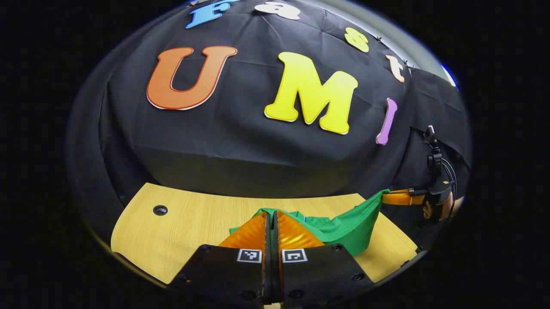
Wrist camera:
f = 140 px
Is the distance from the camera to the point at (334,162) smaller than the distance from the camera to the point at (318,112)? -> no
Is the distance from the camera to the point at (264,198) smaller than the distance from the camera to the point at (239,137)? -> no
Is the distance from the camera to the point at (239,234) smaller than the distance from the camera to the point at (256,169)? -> yes
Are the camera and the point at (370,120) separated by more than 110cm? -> no
